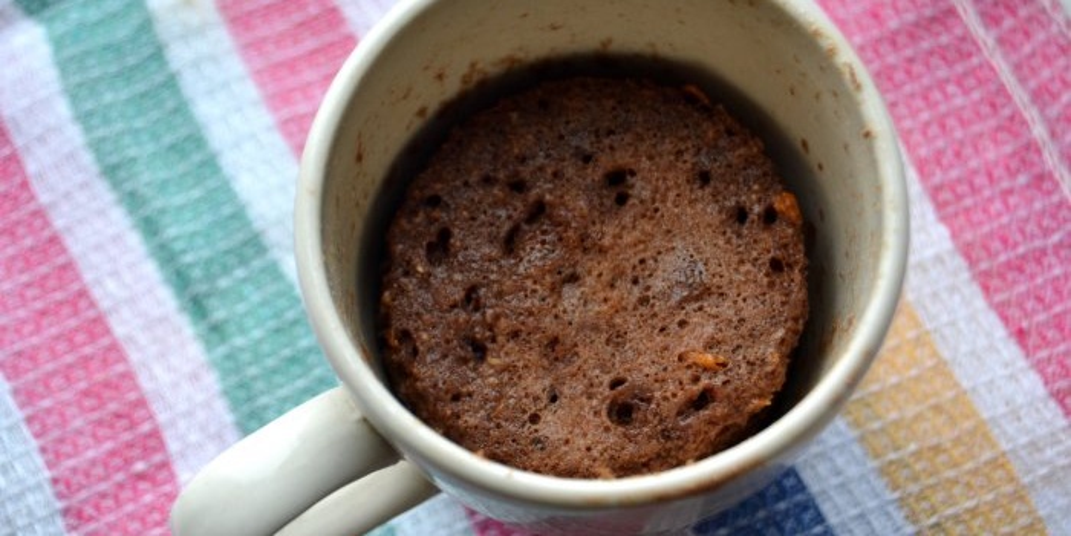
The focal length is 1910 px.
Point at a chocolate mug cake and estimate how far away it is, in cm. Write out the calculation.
Location: (594, 279)
Edges: (383, 334), (802, 224)
Apparent size = sqrt((802 - 383)^2 + (334 - 224)^2) = 433 px
Physical size ≈ 7.0 cm
Depth = focal length * physical size / apparent size = 1910 * 7.0 / 433 = 30.9 cm
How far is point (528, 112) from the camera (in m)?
0.324
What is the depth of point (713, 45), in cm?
31.4
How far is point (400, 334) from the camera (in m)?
0.309
